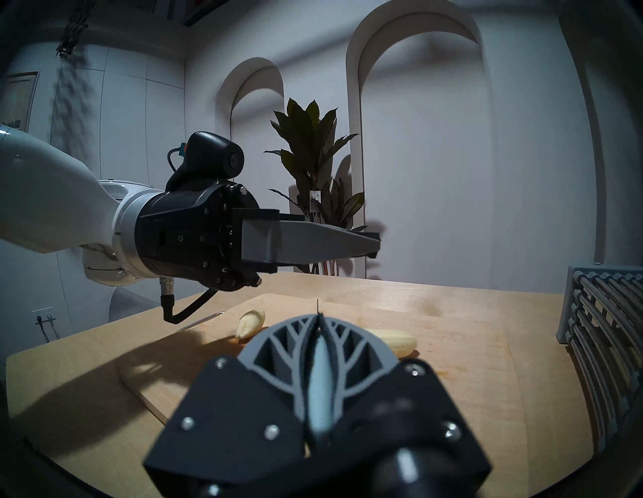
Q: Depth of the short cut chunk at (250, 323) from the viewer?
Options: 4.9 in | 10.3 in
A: 10.3 in
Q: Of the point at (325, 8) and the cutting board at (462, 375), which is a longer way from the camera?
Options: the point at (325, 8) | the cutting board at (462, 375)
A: the point at (325, 8)
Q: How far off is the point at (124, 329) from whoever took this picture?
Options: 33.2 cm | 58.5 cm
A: 33.2 cm
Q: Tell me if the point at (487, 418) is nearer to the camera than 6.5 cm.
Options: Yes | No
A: No
